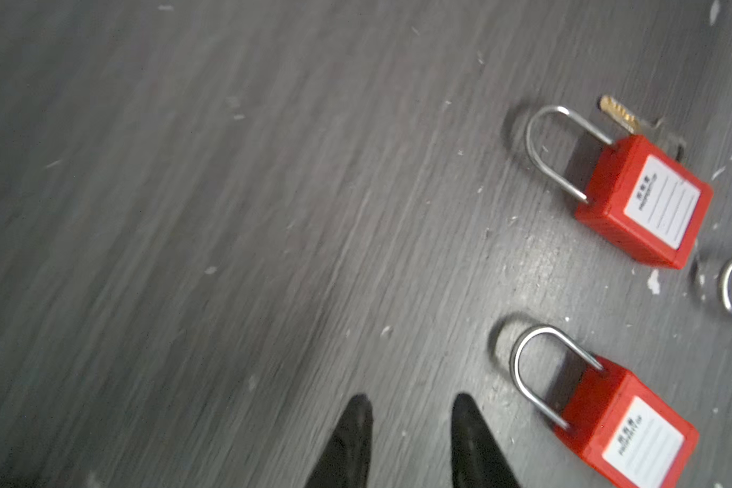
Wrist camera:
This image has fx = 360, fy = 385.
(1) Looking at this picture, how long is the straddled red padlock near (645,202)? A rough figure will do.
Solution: 86 millimeters
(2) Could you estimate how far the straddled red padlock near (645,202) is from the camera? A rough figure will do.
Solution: 151 millimeters
